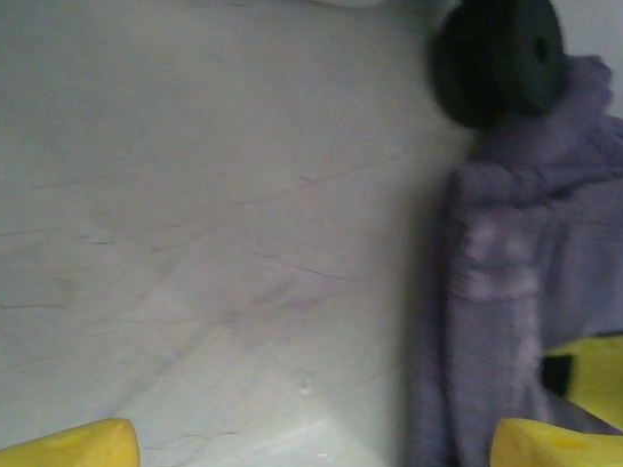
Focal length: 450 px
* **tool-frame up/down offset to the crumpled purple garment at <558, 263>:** down by 4 cm
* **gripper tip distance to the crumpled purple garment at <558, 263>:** 23 cm
